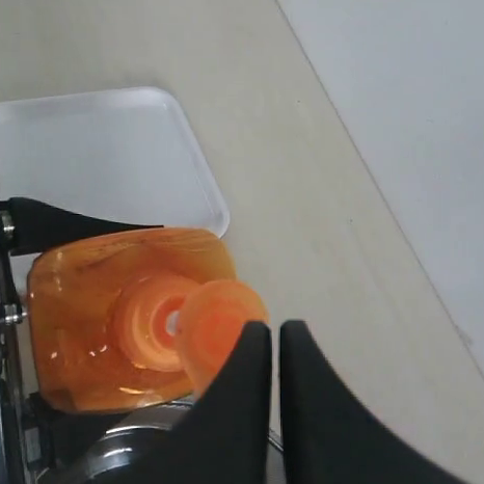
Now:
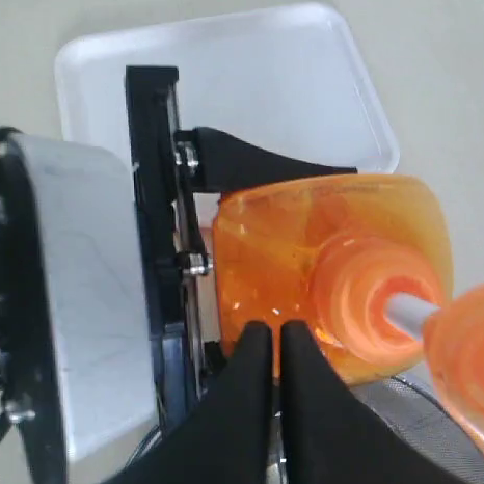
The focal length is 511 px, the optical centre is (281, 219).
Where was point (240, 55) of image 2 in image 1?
[79, 132]
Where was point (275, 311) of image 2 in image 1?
[82, 346]
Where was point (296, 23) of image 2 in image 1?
[134, 104]
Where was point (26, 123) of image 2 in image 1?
out of view
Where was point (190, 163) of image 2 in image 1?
[6, 228]
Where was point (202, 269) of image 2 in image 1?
[16, 317]
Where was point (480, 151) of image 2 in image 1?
[298, 212]
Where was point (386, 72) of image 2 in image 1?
[217, 147]
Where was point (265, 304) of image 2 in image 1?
[73, 342]
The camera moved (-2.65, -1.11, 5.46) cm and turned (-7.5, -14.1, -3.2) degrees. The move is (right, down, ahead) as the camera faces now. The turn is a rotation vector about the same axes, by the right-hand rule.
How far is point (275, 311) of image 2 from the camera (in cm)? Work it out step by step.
In image 1: (82, 346)
Lens distortion: small
Without the rotation = (82, 346) rotated by (7.5, 14.1, 3.2) degrees = (215, 264)
Disparity in x = 215 - 275 = -60 px
Pixels from centre = 215 - 281 = -66 px
Depth = (focal length · move right - pixels from centre · move ahead) / disparity = (511 · (-2.65) - (-66) · 5.46) / (-60) = (-1354.15 - (-360.36)) / (-60) = -993.79 / (-60) = 16.6 cm
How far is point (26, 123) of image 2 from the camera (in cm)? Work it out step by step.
In image 1: out of view, so can't triangulate
Depth ≈ 42.4 cm
